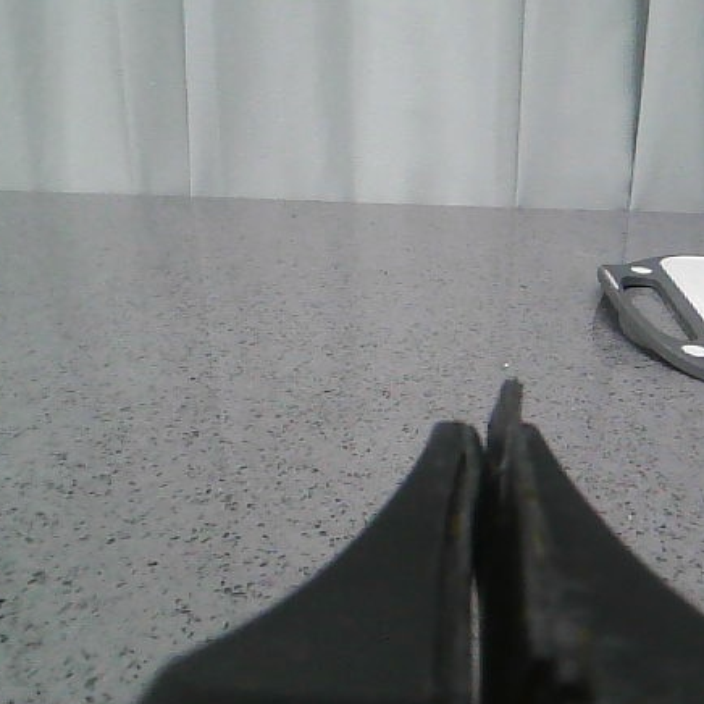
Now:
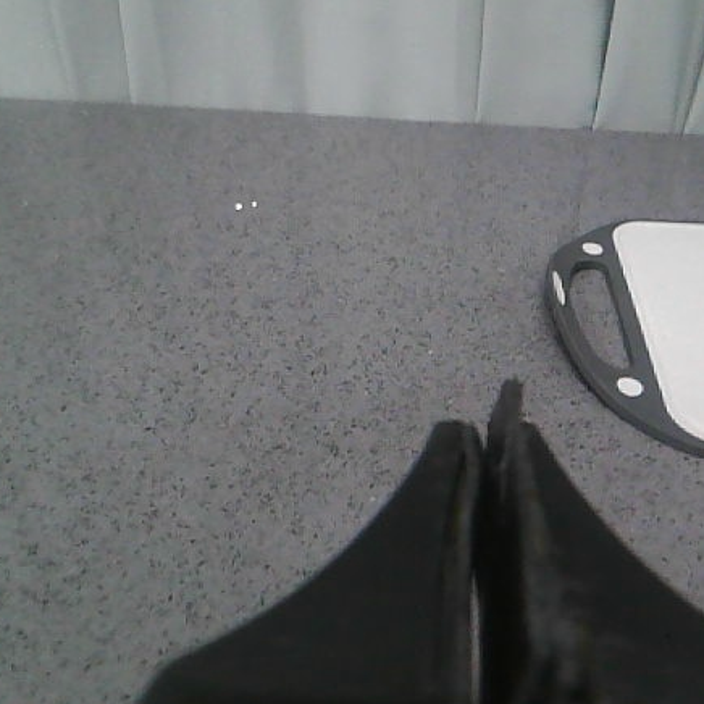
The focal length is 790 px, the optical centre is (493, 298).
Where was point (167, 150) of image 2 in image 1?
[222, 222]
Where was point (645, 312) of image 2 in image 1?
[702, 307]
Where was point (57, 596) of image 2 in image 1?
[82, 494]
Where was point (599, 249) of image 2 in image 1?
[648, 270]
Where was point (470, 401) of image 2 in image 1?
[527, 365]
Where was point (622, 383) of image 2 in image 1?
[688, 348]
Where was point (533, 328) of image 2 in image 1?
[587, 321]
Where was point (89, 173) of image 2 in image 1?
[147, 234]
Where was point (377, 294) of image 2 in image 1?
[425, 301]
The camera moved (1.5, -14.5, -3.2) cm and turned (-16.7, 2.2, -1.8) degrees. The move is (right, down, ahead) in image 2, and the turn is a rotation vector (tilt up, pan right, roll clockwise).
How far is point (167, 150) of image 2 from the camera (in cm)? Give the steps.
Same point in image 1: (222, 222)
Lens distortion: small
Without the rotation = (222, 222) rotated by (16.7, -2.2, 1.8) degrees = (171, -38)
Shift in y = -38 - 150 = -188 px
Pixels from centre = -38 - 298 = -336 px
Depth = (focal length * move down - pixels from centre * move ahead) / shift = (790 * (-14.5) - (-336) * (-3.2)) / (-188) = (-11455 - 1075.2) / (-188) = -12530.2 / (-188) = 66.7 cm
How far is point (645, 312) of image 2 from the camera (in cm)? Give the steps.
Same point in image 1: (702, 307)
Lens distortion: small
Without the rotation = (702, 307) rotated by (16.7, -2.2, 1.8) degrees = (680, 78)
Shift in y = 78 - 312 = -234 px
Pixels from centre = 78 - 298 = -220 px
Depth = (focal length * move down - pixels from centre * move ahead) / shift = (790 * (-14.5) - (-220) * (-3.2)) / (-234) = (-11455 - 704) / (-234) = -12159 / (-234) = 52.0 cm
